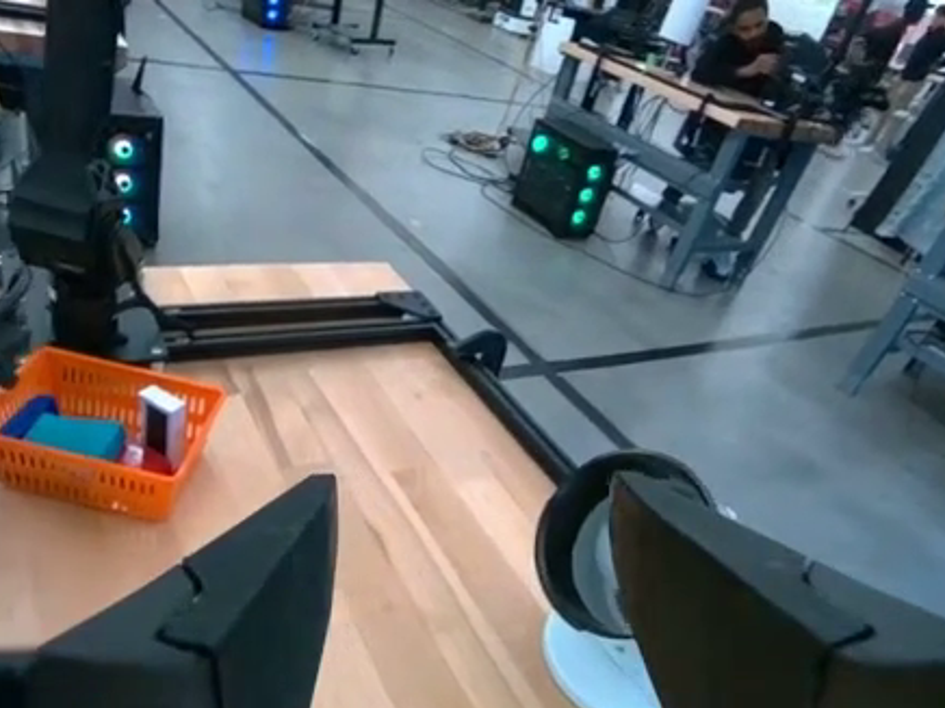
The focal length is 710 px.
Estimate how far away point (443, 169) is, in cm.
408.3
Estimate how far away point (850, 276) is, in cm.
422.9
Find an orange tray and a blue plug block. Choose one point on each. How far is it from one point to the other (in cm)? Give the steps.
Orange tray: at (94, 386), depth: about 56.4 cm
Blue plug block: at (74, 434), depth: about 51.5 cm
Difference across the image: about 3.6 cm
Depth difference = 56.4 - 51.5 = 4.9 cm
Distance = sqrt(difference across the image^2 + depth difference^2) = sqrt(3.6^2 + 4.9^2) = 6.1 cm
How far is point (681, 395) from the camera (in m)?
2.60
